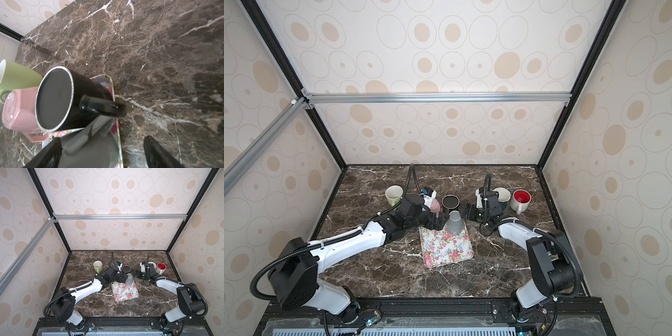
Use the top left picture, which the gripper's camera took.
> To center the gripper on the black mug at (61, 100), go left or right? Format: JSON
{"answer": "left"}
> Should you shift left or right to be lined up with the green mug at (14, 77)? Format: JSON
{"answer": "left"}
> Robot, how far up or down in your own frame do you need to shift to line up with the black mug at (61, 100) (m)? Format: JSON Use signs: + is up.
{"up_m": 0.021}
> Let me know the depth of the black mug at (61, 100). Use m. Format: JSON
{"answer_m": 0.115}
